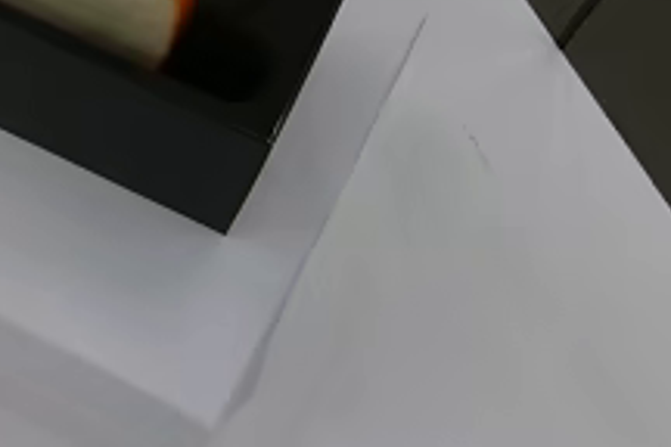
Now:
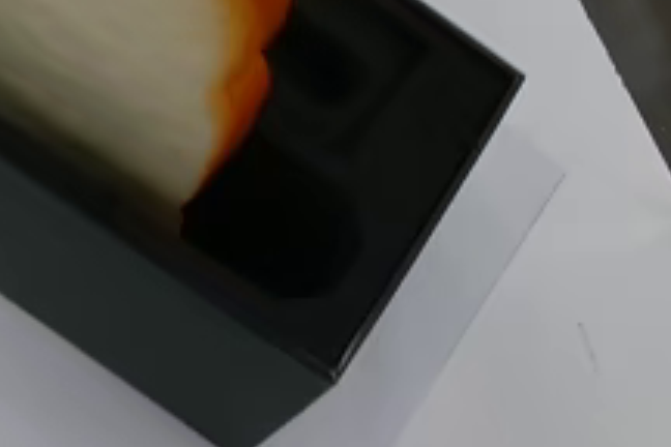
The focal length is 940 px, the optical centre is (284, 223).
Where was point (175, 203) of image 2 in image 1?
[155, 57]
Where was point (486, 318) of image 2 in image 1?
[397, 142]
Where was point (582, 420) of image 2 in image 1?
[480, 205]
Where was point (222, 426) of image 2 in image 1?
[209, 207]
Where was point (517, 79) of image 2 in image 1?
out of view
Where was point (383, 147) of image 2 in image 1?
[279, 3]
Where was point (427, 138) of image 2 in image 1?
out of view
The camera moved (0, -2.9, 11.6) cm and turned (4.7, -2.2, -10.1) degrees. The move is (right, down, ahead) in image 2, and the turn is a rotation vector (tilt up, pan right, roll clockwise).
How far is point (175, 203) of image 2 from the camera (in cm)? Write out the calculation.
Match in image 1: (155, 57)
Lens distortion: small
With the camera's turn undone = (155, 57) rotated by (-4.7, 2.2, 10.1) degrees = (217, 119)
Parallax in y = 119 - 203 = -84 px
Pixels from centre = 119 - 223 = -104 px
Depth = (focal length * move down - pixels from centre * move ahead) / parallax = (940 * (-2.9) - (-104) * 11.6) / (-84) = (-2726 - (-1206.4)) / (-84) = -1519.6 / (-84) = 18.1 cm
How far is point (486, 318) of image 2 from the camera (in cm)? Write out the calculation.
Match in image 1: (397, 142)
Lens distortion: small
With the camera's turn undone = (397, 142) rotated by (-4.7, 2.2, 10.1) degrees = (439, 243)
Parallax in y = 243 - 318 = -75 px
Pixels from centre = 243 - 223 = 20 px
Depth = (focal length * move down - pixels from centre * move ahead) / parallax = (940 * (-2.9) - 20 * 11.6) / (-75) = (-2726 - 232) / (-75) = -2958 / (-75) = 39.4 cm
